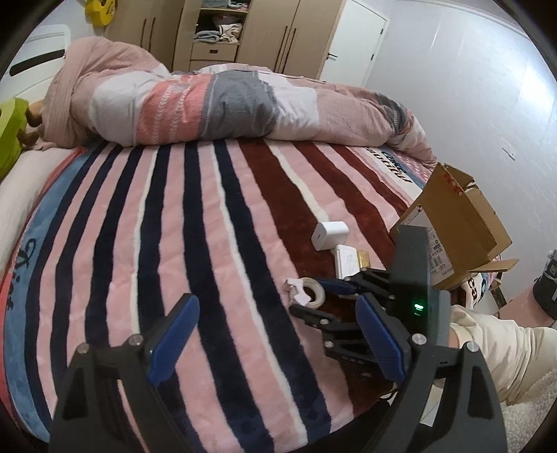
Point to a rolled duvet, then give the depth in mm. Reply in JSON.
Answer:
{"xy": [226, 104], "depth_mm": 425}

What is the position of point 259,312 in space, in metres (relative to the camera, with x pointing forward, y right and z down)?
(0.235, -0.021, 0.088)

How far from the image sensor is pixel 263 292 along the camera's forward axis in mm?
252

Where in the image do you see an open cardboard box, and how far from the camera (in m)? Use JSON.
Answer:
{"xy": [456, 227], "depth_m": 0.224}

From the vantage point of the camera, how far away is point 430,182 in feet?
0.864

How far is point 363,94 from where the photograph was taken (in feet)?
2.316

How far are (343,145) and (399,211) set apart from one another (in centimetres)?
35.0

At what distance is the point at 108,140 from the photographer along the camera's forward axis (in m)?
0.375

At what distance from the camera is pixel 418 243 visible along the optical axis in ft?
0.503

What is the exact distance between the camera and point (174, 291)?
22.2cm

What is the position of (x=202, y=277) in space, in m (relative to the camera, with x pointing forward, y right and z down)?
(0.243, -0.091, 0.050)

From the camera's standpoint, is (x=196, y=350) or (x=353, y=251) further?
(x=353, y=251)

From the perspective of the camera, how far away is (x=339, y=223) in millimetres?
311

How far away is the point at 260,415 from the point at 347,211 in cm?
35.1

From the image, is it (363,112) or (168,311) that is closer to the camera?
(168,311)

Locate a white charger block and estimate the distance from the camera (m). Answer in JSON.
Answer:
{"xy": [330, 235], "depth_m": 0.295}

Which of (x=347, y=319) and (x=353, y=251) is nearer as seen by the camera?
(x=347, y=319)

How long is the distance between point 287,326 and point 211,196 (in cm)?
23.9

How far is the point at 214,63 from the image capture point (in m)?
1.397

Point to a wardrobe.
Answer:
(264,31)

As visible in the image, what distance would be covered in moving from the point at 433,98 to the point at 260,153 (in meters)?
2.344
